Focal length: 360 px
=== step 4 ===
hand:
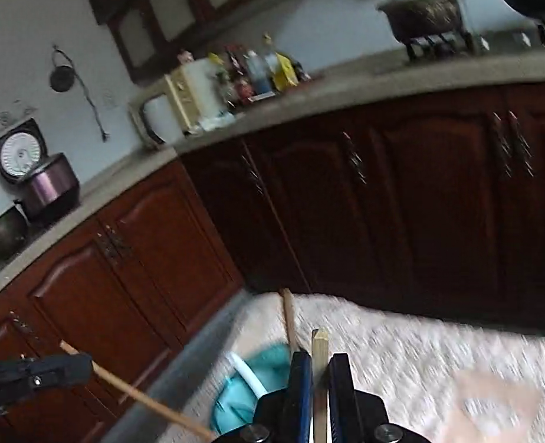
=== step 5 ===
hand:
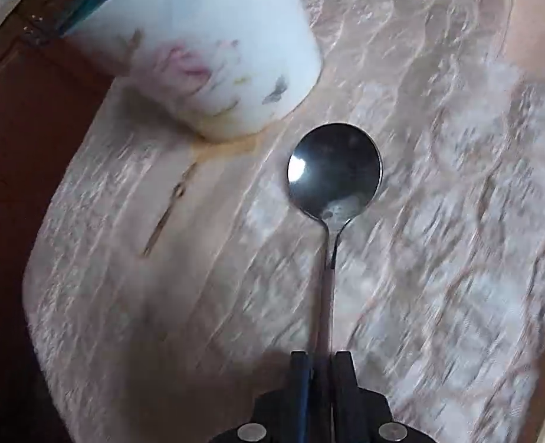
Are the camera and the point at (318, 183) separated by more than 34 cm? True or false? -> false
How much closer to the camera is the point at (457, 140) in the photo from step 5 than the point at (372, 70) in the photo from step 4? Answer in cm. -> 88.2 cm
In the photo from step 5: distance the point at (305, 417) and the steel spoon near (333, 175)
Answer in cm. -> around 9.2 cm
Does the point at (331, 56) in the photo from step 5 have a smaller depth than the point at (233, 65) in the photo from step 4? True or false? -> true
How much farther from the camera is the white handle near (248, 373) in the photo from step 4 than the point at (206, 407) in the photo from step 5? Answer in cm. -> 23.7 cm
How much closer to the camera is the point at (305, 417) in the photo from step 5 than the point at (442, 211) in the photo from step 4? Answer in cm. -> 81.0 cm
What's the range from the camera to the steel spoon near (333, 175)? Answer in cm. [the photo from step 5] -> around 14.3 cm
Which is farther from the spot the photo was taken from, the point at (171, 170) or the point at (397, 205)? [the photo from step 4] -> the point at (171, 170)
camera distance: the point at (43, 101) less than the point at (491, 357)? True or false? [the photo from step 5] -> false
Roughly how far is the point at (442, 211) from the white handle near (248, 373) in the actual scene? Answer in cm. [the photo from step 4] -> around 73.8 cm
